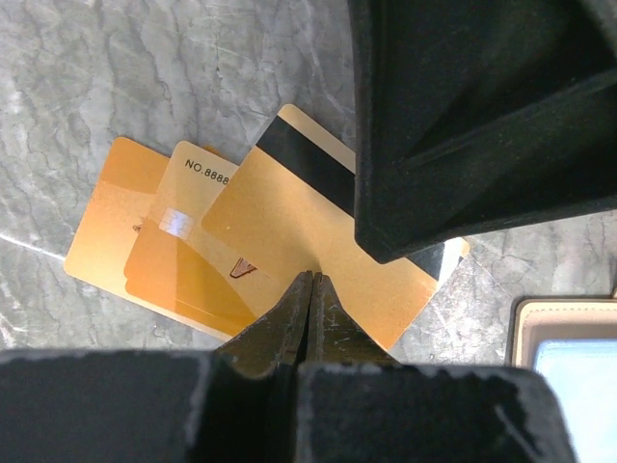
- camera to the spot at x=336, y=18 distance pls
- 142 mm
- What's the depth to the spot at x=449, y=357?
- 164 mm
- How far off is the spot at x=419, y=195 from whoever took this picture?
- 99 mm
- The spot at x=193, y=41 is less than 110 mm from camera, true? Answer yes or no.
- No
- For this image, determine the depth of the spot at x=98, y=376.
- 34 mm
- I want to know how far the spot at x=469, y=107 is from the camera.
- 81 mm
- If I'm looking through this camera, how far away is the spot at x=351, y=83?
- 145 mm
